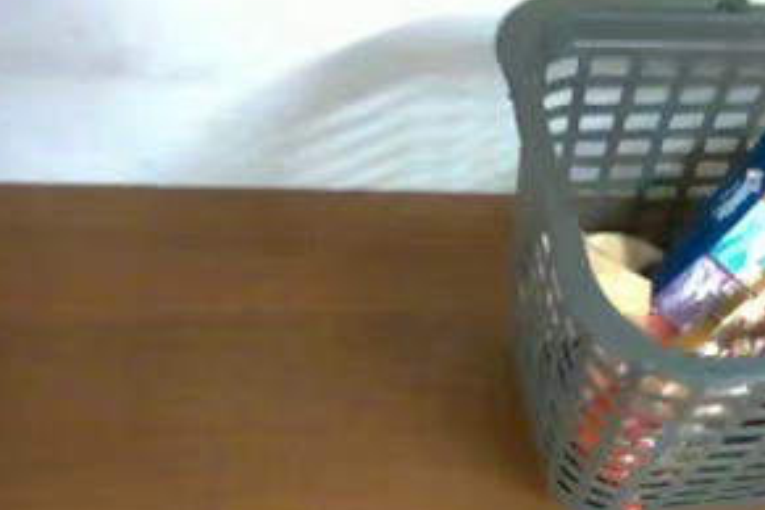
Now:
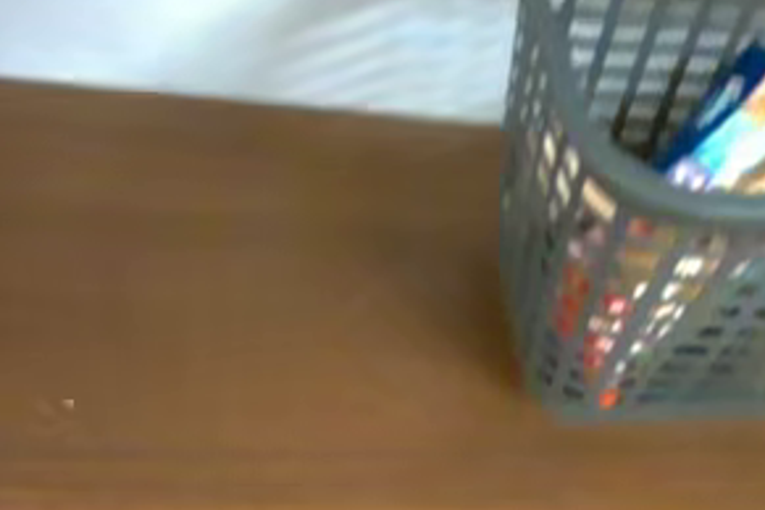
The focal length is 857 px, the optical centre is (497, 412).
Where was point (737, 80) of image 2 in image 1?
[756, 172]
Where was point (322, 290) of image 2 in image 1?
[339, 394]
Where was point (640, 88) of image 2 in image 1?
[656, 171]
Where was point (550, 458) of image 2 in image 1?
out of view
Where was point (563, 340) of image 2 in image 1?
[581, 462]
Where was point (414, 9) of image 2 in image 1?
[421, 93]
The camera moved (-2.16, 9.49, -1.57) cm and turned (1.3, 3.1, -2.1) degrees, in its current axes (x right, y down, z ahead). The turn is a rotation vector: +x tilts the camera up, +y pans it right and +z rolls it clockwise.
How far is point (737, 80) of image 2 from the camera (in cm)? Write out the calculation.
Match in image 1: (756, 172)
Lens distortion: small
With the camera's turn undone = (756, 172) rotated by (-1.3, -3.1, 2.1) degrees = (713, 205)
Shift in y = 205 - 80 = 125 px
Pixels from centre = 205 - 412 = -207 px
Depth = (focal length * move down - pixels from centre * move ahead) / shift = (857 * 9.49 - (-207) * (-1.57)) / 125 = (8132.93 - 324.99) / 125 = 7807.94 / 125 = 62.5 cm
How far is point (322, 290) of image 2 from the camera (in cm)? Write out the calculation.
Match in image 1: (339, 394)
Lens distortion: small
With the camera's turn undone = (339, 394) rotated by (-1.3, -3.1, 2.1) degrees = (291, 407)
Shift in y = 407 - 290 = 117 px
Pixels from centre = 407 - 412 = -5 px
Depth = (focal length * move down - pixels from centre * move ahead) / shift = (857 * 9.49 - (-5) * (-1.57)) / 117 = (8132.93 - 7.85) / 117 = 8125.08 / 117 = 69.4 cm
